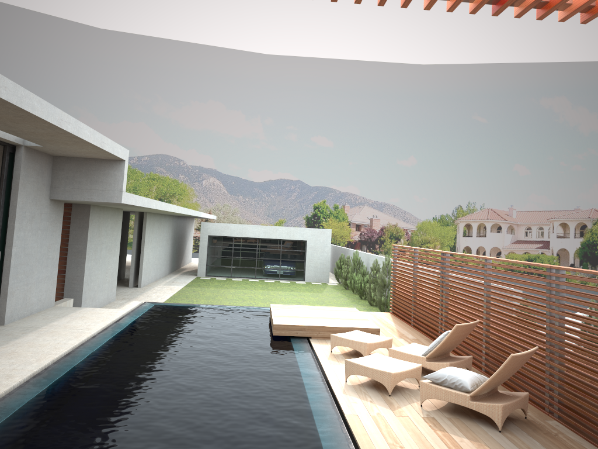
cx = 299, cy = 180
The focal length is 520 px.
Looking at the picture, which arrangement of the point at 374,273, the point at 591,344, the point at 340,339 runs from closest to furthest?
1. the point at 591,344
2. the point at 340,339
3. the point at 374,273

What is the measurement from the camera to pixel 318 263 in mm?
26923

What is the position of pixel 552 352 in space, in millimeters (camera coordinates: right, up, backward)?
(3025, -2038, -6152)

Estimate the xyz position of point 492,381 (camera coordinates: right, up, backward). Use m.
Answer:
(2.09, -2.17, -5.59)

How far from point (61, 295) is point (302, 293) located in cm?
1045

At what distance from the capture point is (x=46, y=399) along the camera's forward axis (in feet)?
18.7

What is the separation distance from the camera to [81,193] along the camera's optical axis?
10961 millimetres

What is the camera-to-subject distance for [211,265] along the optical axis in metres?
26.6

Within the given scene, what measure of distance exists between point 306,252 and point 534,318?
20.8 m

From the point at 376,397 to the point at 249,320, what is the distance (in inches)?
205

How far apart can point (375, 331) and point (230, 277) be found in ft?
58.4

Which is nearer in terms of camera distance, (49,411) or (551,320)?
(49,411)

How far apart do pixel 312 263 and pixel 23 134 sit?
785 inches

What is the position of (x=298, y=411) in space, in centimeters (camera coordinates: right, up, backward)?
(0, -256, -574)

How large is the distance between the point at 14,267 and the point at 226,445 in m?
6.65

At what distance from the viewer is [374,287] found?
62.7 ft

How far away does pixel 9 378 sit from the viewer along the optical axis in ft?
20.7

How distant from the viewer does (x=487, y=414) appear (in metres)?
5.53

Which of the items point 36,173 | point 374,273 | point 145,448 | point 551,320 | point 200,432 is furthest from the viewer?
point 374,273

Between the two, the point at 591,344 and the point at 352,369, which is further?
the point at 352,369

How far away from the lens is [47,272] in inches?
435

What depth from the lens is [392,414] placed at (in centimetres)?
578
